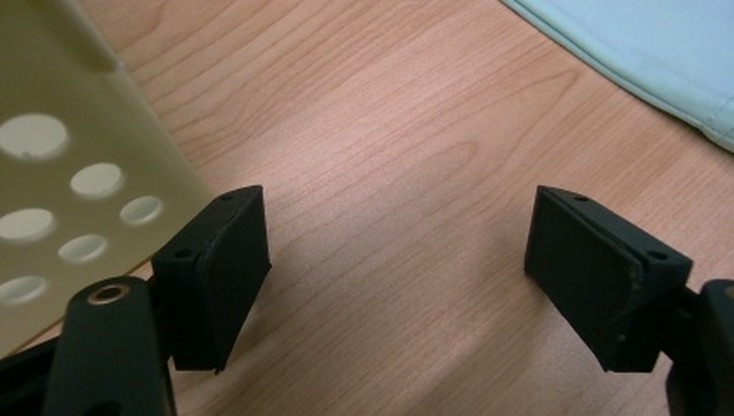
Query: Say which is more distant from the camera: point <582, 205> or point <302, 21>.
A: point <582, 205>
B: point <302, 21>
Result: B
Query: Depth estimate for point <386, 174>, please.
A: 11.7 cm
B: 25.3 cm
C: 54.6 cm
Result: A
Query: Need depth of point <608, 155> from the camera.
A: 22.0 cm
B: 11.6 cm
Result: B
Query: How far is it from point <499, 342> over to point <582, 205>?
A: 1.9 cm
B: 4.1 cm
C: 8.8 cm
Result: B
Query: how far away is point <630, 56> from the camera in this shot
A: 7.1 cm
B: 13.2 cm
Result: B
